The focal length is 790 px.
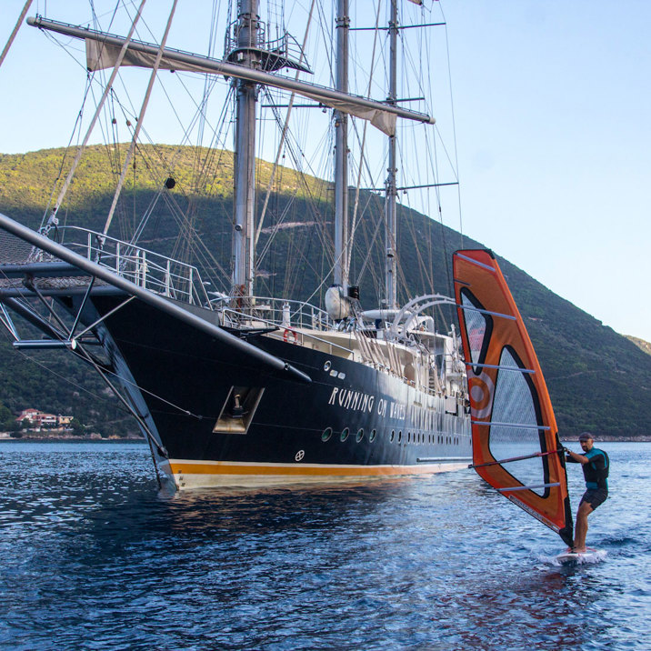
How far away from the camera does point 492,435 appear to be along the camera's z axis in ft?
42.4

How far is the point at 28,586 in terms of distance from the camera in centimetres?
1145

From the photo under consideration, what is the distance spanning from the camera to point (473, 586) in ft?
37.4

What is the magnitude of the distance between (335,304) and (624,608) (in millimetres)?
19806

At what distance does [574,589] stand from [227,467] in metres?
12.6

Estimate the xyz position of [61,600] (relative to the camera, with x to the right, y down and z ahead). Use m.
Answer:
(-3.56, 3.71, 10.61)

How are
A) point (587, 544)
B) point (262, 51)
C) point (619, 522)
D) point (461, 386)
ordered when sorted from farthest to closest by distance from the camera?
point (461, 386), point (262, 51), point (619, 522), point (587, 544)

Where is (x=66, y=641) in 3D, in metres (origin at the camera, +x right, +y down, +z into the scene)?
(-2.93, 3.58, 8.91)

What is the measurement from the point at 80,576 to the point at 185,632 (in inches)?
141

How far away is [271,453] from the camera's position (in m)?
23.1

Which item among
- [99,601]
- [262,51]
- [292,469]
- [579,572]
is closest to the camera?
[99,601]

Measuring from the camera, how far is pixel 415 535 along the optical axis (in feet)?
52.5

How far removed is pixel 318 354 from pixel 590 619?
568 inches

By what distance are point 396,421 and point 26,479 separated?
58.1ft

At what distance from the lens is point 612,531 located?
1805cm

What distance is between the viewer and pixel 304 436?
23.9 m

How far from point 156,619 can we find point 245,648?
1.60 metres

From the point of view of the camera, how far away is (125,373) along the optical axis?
21.2 m

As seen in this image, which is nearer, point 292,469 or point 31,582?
point 31,582

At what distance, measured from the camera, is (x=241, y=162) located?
28156 mm

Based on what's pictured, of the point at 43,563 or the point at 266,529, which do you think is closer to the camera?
the point at 43,563

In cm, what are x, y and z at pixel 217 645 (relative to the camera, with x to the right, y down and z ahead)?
(-120, 357, 877)
